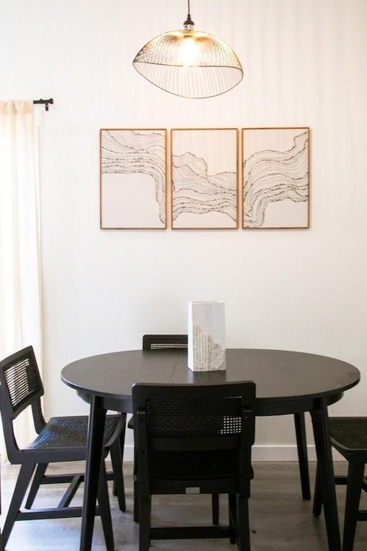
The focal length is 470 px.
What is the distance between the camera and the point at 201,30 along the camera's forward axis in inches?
121

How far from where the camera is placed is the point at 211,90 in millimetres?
2931

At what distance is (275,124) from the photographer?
3.11 metres

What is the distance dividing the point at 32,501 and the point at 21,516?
30 centimetres

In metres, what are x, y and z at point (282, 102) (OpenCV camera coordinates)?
(0.64, -1.12, 3.10)

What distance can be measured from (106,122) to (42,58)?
0.59m

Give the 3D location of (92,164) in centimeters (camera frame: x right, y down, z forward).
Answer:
(-60, -73, 312)

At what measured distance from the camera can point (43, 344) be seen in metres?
3.11

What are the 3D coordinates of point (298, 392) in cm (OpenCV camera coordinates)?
(43, 44, 176)

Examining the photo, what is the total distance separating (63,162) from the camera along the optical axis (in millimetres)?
3119

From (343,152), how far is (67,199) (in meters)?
1.83

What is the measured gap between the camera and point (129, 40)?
3.10m

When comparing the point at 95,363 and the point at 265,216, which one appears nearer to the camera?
the point at 95,363

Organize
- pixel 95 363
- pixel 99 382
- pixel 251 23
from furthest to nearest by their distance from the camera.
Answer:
pixel 251 23
pixel 95 363
pixel 99 382

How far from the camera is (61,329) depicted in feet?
10.2

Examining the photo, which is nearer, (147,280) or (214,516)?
(214,516)

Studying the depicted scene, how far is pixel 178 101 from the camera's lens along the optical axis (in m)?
3.10

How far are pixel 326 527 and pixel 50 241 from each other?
90.3 inches

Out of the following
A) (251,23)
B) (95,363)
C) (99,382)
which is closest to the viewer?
(99,382)

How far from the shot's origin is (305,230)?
3.11 metres

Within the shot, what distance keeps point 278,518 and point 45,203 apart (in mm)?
2330

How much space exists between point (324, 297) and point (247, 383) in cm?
171

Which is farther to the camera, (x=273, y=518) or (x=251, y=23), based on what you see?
(x=251, y=23)
